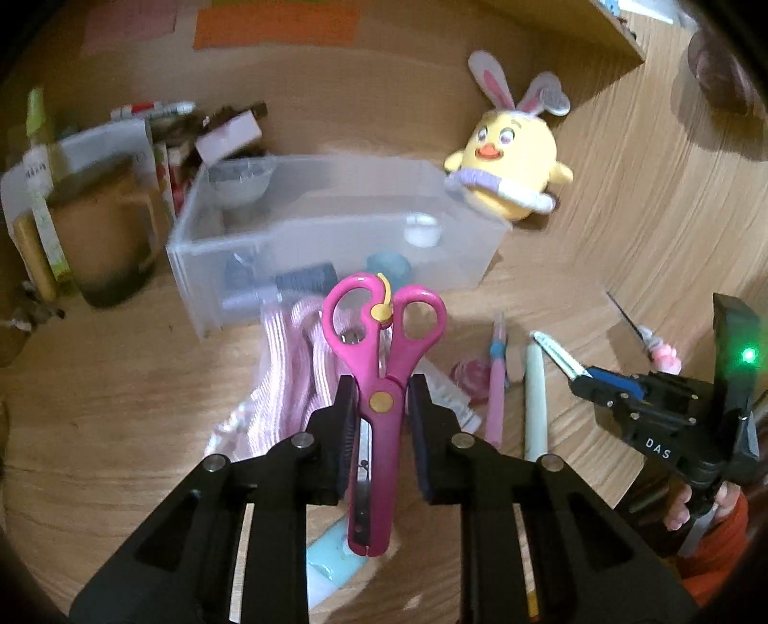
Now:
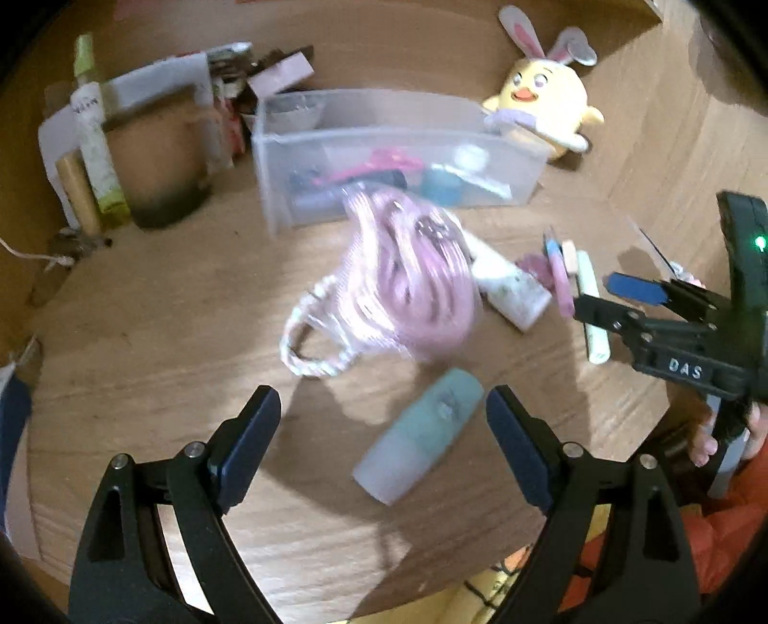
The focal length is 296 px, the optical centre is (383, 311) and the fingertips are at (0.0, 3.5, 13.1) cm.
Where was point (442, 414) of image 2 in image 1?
[345, 552]
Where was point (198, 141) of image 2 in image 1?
[136, 222]
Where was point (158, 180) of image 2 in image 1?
[100, 261]
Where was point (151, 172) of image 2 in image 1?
[92, 253]
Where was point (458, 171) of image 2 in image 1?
[407, 252]
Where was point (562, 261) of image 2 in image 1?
[503, 368]
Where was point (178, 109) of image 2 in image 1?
[111, 192]
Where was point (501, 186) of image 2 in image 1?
[453, 266]
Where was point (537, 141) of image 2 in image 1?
[499, 205]
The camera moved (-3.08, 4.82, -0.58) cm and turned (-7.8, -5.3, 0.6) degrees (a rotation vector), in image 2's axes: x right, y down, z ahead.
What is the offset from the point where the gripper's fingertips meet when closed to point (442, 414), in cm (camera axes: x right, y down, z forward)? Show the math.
In image 1: (345, 552)
Lens distortion: too large to triangulate
Estimated depth ≈ 12.0 cm
Right of the camera ≈ 2.5 cm
Down from the camera ≈ 4.5 cm
Offset = (right, down, depth) - fingertips = (2.5, 4.5, 12.0) - (0.0, 3.5, 13.1) = (2.5, 1.0, -1.1) cm
Would the fingertips close on that exact spot? maybe
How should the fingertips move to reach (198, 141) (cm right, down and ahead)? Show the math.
In image 1: (136, 222)
Lens distortion: too large to triangulate
Estimated depth ≈ 18.0 cm
Right of the camera ≈ -15.5 cm
Down from the camera ≈ -14.2 cm
Offset = (right, down, depth) - fingertips = (-15.5, -14.2, 18.0) - (0.0, 3.5, 13.1) = (-15.5, -17.7, 4.9) cm
Would the fingertips close on that exact spot? no
